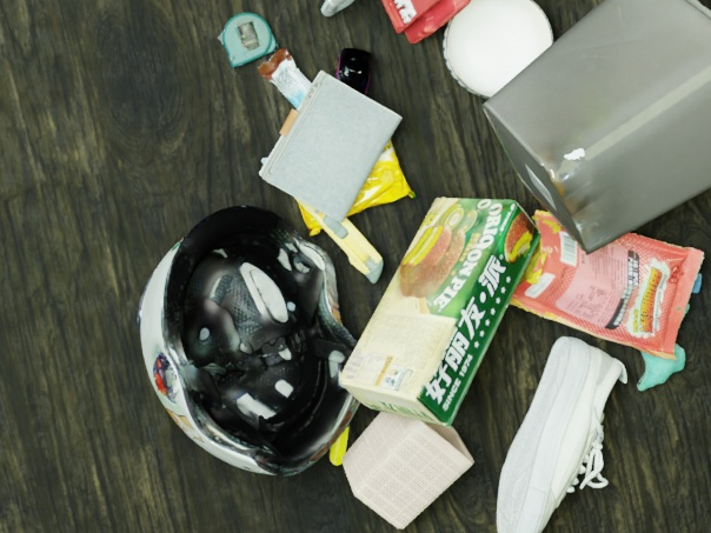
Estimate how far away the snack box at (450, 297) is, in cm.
111.1
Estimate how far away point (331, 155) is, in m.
1.115
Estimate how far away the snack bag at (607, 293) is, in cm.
118.3
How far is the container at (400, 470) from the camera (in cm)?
117.8
